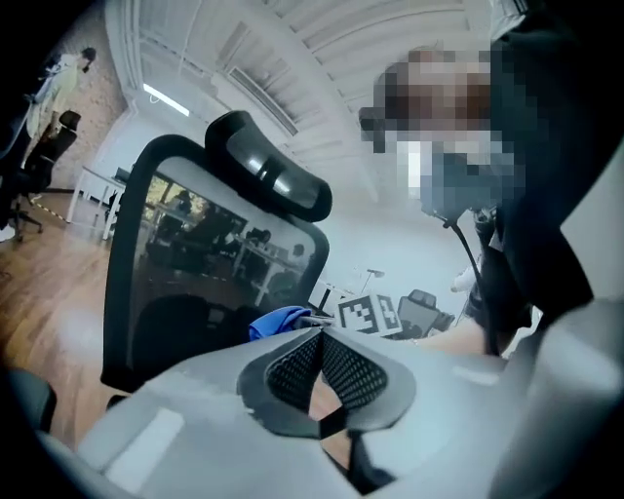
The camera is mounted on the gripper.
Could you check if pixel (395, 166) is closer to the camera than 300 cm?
Yes
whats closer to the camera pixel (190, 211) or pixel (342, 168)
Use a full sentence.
Between pixel (190, 211) and pixel (342, 168), the one more in the foreground is pixel (190, 211).
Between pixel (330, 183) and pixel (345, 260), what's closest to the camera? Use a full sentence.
Of pixel (330, 183) and pixel (345, 260), the shallower in depth is pixel (345, 260).
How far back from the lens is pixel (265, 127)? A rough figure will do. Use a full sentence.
Measured from the camera, pixel (265, 127) is 195 cm away.
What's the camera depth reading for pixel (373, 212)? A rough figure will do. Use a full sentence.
In camera coordinates, pixel (373, 212) has a depth of 290 cm.
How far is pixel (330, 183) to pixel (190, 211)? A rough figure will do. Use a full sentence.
Going straight from pixel (330, 183) to pixel (190, 211) covers 378 cm.
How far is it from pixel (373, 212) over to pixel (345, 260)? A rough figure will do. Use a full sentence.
The straight-line distance between pixel (373, 212) and pixel (345, 260) is 117 cm.
